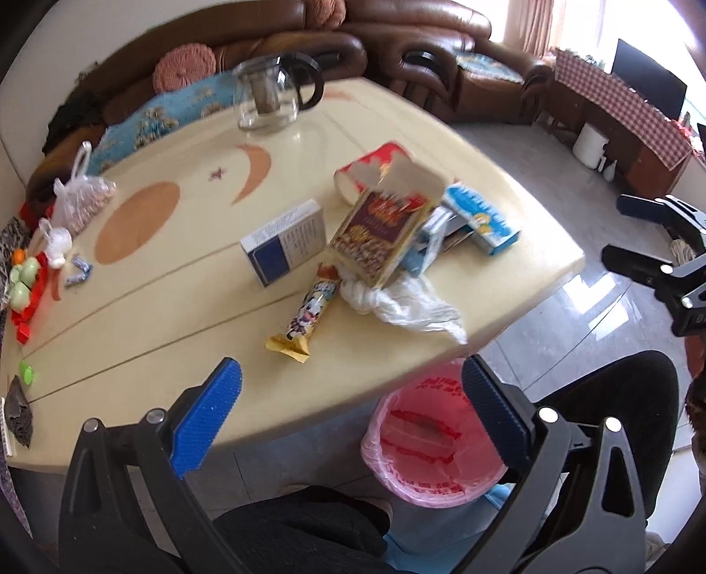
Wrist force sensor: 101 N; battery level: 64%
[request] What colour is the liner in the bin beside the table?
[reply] Pink
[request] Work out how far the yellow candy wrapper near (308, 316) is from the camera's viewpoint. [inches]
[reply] around 8.9 inches
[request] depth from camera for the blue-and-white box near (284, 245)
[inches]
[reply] around 9.9 inches
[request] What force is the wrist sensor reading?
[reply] The wrist force sensor reads 101 N.
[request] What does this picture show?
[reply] A gripper's view of a living room table with boxes, wrappers, plastic bags and a glass pot on it, with sofas behind and a lined bin below.
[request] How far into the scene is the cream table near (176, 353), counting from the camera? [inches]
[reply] around 9.3 inches
